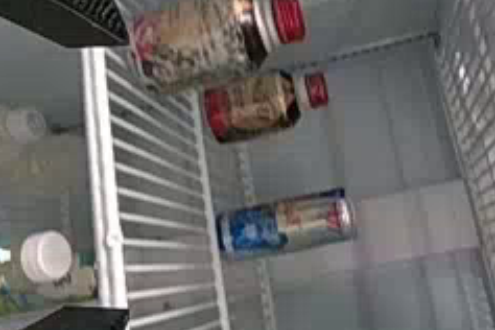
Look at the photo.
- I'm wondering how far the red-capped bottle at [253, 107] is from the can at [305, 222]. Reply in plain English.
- approx 13.2 centimeters
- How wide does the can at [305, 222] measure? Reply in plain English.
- Somewhere near 4.9 centimeters.
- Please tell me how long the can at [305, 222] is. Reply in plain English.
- Looks like 12.7 centimeters.
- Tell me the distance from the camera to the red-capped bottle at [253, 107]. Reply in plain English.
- 46.3 centimeters or so.
